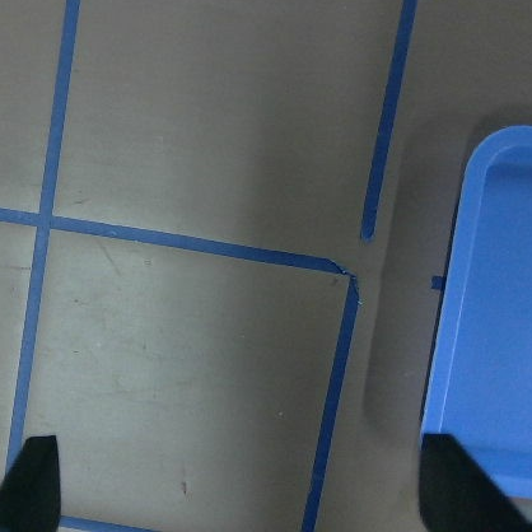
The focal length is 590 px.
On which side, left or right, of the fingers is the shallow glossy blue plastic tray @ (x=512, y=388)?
I'm going with right.

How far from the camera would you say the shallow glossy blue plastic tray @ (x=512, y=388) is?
45.0 cm or so.

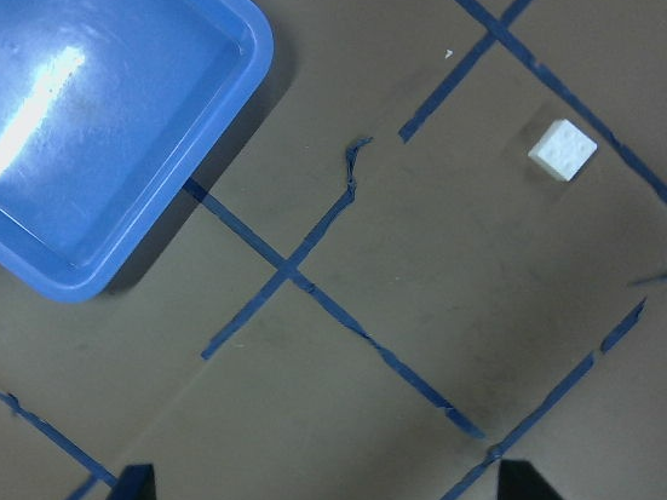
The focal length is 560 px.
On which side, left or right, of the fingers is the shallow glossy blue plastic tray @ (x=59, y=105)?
I'm going with left.

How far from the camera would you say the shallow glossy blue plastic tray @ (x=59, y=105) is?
43.1 cm or so.

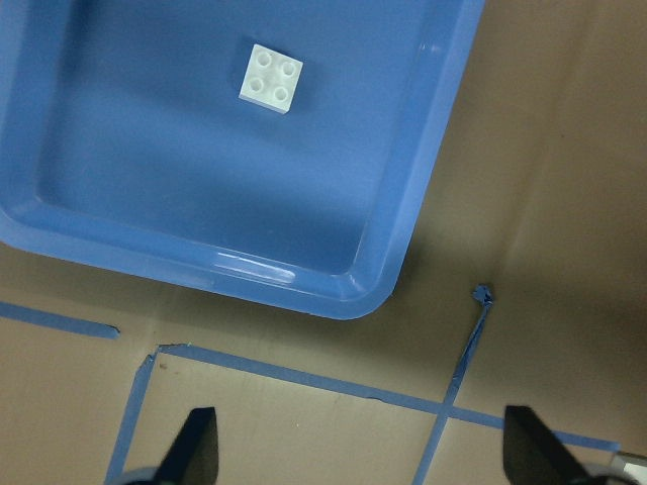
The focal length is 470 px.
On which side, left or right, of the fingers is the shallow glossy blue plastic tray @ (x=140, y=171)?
I'm going with left.

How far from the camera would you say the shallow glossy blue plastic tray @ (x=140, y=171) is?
30.1 cm or so.

